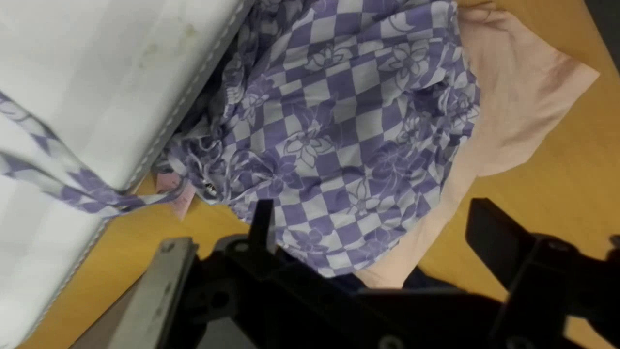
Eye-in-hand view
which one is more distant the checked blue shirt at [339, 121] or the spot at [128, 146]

the checked blue shirt at [339, 121]

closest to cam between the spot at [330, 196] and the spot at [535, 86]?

the spot at [330, 196]

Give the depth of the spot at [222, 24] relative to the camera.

152 millimeters

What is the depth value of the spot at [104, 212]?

186 millimeters

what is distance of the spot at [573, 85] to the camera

348 millimeters

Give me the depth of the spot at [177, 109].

172 millimeters

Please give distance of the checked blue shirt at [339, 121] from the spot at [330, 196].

52 millimeters

